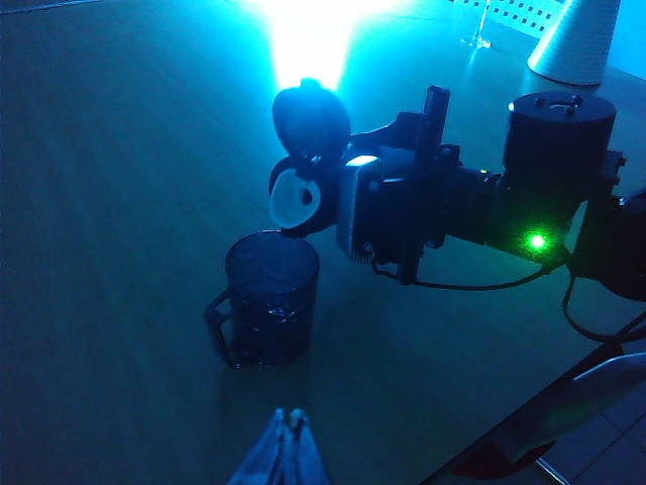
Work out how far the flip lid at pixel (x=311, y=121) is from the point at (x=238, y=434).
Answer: 250 mm
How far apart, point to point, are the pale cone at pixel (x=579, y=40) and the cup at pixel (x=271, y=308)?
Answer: 968 mm
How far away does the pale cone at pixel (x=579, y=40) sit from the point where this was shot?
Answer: 976 mm
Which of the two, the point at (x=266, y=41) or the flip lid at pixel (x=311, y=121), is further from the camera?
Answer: The point at (x=266, y=41)
